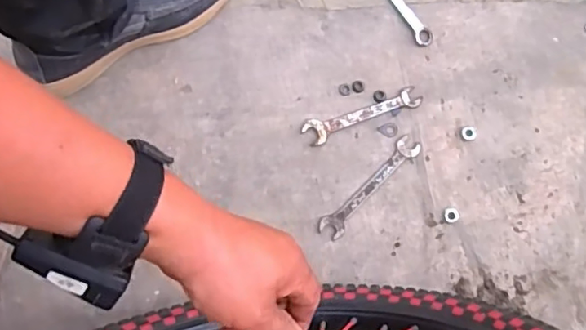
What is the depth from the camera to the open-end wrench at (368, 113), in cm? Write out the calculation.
Opposite edges: (303, 133), (418, 96)
True size across the view ~ 14.9 cm
Size in pixels = sqrt((418 - 303)**2 + (133 - 96)**2) = 121 px
Focal length ~ 550 px
Distance = focal length * true size / size in pixels = 550 * 14.9 / 121 = 67.7 cm
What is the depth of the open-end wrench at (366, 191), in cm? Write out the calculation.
Opposite edges: (321, 233), (413, 141)
True size across the view ~ 15.9 cm
Size in pixels = sqrt((413 - 321)**2 + (233 - 141)**2) = 130 px
Distance = focal length * true size / size in pixels = 550 * 15.9 / 130 = 67.3 cm
